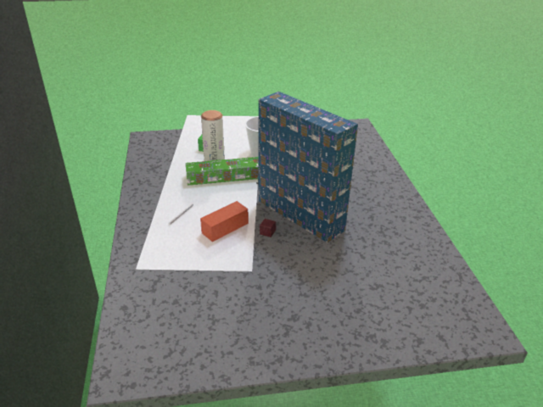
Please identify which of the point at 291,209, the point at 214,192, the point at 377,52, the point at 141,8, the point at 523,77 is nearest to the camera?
the point at 291,209

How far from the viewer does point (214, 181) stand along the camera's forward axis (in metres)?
1.239

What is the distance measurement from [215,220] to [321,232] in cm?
22.2

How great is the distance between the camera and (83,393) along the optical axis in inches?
59.17

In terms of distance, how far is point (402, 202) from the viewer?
1187 mm

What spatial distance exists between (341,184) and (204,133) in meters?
0.415

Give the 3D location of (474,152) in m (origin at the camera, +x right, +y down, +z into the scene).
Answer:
(1.065, -0.269, 2.694)

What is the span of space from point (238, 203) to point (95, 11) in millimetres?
4381

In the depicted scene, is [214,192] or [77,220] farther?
[77,220]

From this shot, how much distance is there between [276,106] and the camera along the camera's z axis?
1.008m

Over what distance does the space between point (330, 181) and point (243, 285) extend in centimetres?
25.6

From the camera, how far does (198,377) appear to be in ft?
2.609

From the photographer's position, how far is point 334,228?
1.058 metres

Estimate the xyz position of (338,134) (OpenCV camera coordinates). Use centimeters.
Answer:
(11.9, -12.3, 91.8)

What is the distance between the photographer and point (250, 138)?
1.311 meters

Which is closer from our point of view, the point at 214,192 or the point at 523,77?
the point at 214,192

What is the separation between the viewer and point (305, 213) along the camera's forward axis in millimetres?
1075
